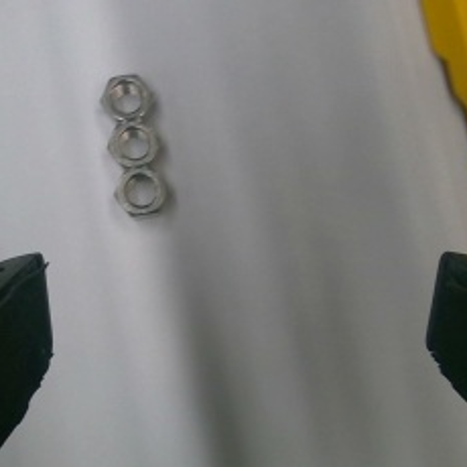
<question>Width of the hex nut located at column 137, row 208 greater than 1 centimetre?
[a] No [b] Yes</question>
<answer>b</answer>
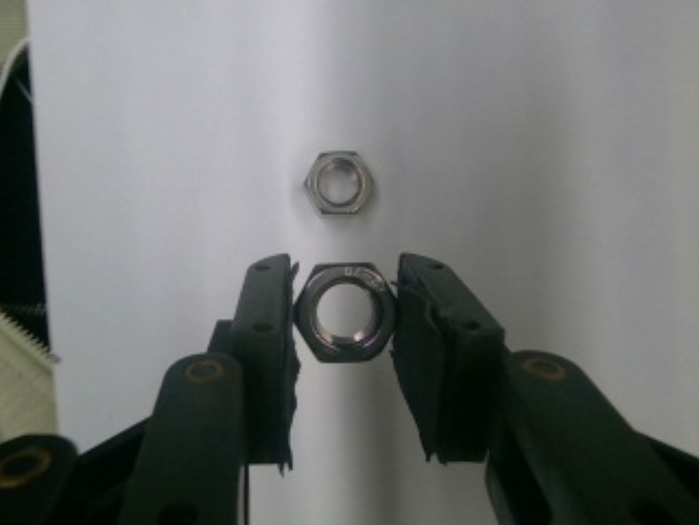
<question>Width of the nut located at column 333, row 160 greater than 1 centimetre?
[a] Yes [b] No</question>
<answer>a</answer>
